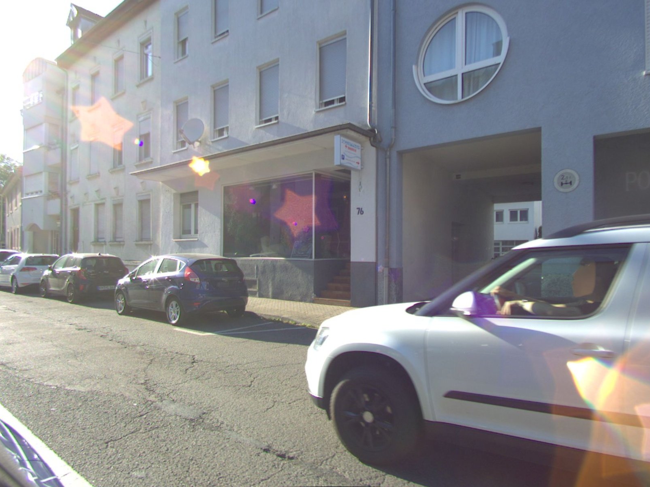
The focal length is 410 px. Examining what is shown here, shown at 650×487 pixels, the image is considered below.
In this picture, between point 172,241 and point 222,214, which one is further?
point 172,241

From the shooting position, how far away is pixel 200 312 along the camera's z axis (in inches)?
323

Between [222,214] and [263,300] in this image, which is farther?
[222,214]

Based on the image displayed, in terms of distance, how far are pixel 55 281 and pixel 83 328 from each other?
5071 millimetres

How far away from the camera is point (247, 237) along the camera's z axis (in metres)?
13.0

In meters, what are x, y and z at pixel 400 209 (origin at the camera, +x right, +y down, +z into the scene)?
(1.77, -0.79, 9.46)

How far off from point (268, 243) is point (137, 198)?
6.01m

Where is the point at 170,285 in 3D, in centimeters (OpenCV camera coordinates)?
(-314, 84, 837)

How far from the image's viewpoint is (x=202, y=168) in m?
12.4

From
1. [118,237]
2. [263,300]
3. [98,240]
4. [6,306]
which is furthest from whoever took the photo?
[98,240]

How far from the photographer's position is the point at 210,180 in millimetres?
13656

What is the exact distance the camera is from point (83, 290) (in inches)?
478

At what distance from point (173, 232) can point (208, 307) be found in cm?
787

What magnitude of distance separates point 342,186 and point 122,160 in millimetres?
12194

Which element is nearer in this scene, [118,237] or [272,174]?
[272,174]

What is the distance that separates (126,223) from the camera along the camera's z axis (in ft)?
57.8

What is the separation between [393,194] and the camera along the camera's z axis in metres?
9.27

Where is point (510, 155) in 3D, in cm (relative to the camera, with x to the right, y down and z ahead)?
(475, -218, 1019)

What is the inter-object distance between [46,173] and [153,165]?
1171 centimetres

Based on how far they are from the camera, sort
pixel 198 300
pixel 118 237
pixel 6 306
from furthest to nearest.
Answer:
pixel 118 237
pixel 6 306
pixel 198 300

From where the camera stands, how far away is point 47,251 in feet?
92.0

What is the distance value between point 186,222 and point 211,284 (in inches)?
300

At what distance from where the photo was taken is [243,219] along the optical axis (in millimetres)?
13178
